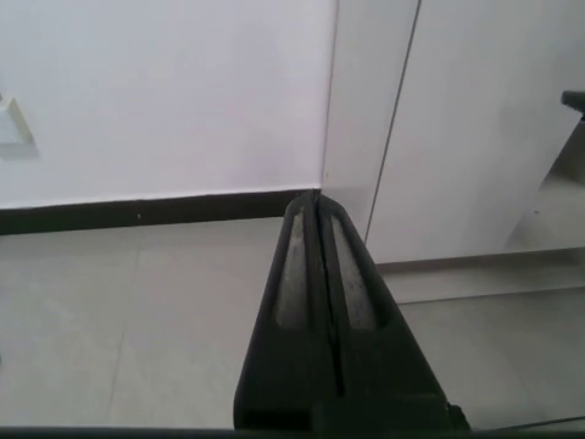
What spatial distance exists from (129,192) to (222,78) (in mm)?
254

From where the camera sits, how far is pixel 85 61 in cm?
53.4

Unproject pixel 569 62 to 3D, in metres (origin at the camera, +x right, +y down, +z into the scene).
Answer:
(0.270, -0.153, 0.394)

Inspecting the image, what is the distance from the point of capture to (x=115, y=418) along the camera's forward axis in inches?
20.07

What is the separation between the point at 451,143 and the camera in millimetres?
436

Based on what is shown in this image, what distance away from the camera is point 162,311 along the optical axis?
0.615 metres

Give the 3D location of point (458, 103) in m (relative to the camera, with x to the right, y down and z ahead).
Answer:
(0.165, -0.116, 0.402)

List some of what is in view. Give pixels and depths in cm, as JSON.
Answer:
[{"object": "floor", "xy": [113, 317], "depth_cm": 60.4}]

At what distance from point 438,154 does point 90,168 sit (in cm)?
52.2

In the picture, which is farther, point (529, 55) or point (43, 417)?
point (43, 417)

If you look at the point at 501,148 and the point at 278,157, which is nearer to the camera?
the point at 501,148

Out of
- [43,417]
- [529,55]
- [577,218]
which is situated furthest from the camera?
[577,218]

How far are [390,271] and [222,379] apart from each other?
0.321m

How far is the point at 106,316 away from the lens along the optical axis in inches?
23.80

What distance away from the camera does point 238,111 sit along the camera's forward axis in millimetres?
616

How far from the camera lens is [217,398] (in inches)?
21.12

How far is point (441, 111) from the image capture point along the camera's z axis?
1.329ft

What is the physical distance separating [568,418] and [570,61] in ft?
1.554
